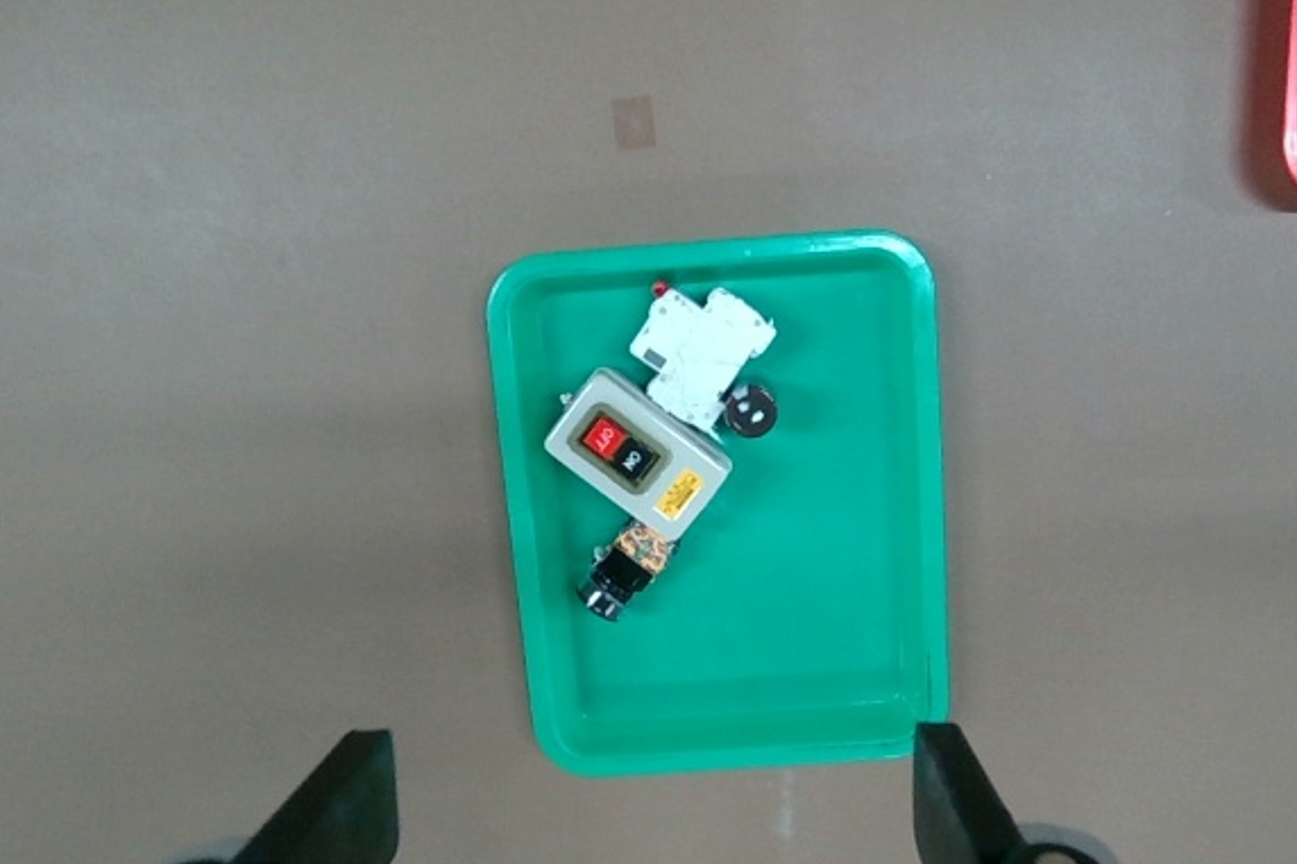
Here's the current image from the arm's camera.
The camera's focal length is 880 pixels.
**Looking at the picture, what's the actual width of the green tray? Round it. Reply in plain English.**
The green tray is roughly 26 centimetres across.

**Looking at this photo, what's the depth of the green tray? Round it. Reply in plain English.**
The green tray lies at roughly 57 centimetres from the camera.

